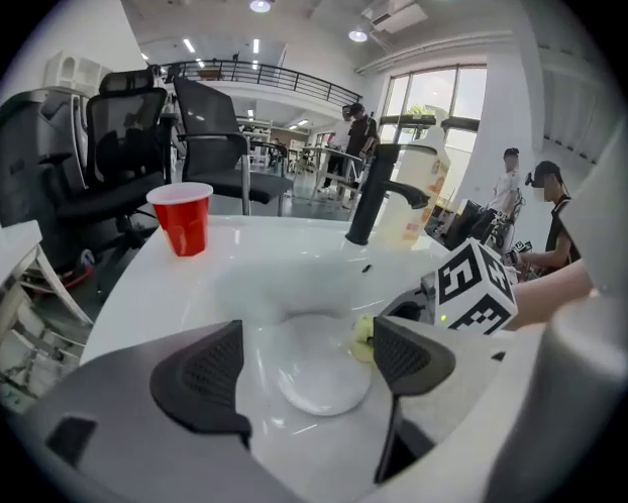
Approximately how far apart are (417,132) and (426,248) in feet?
16.194

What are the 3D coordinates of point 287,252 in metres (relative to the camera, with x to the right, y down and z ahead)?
(-0.039, 0.001, 0.220)

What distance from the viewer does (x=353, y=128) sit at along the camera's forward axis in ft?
6.050

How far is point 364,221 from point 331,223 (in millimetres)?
77

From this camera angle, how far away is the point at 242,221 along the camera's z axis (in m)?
0.243

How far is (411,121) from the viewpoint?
3.068 m

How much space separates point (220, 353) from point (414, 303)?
0.227 meters

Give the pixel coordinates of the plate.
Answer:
(315, 372)

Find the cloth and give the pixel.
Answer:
(362, 338)

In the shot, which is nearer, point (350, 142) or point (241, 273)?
point (241, 273)

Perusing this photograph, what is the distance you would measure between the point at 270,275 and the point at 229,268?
0.164ft

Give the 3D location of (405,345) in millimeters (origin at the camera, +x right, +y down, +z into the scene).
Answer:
(39, 41, 54)

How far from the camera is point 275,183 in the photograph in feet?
2.427

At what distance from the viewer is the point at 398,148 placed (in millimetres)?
194

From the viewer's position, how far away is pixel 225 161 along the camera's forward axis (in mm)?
768

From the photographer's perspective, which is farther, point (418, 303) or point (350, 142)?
point (350, 142)

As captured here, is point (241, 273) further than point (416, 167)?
No

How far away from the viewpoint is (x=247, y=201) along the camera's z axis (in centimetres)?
56.3

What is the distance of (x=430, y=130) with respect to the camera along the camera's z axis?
0.214 m
